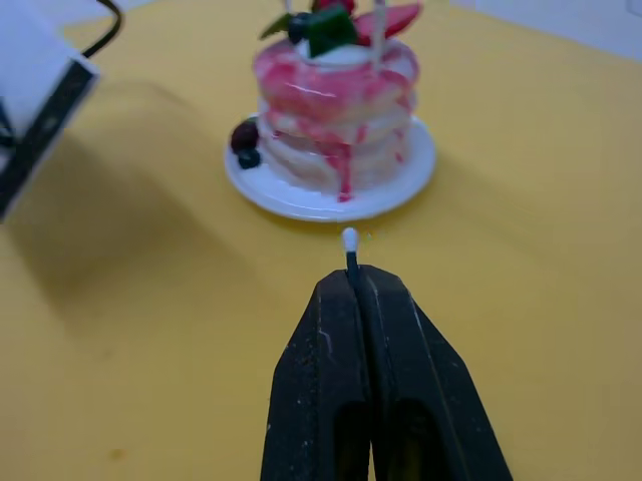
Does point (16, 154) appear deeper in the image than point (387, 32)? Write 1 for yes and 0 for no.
0

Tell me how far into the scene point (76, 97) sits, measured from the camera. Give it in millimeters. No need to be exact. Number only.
130

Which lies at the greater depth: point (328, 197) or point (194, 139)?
point (194, 139)

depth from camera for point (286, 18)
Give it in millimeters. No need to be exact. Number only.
189

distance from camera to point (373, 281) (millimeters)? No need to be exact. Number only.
81

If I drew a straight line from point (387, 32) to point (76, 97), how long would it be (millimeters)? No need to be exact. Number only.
133

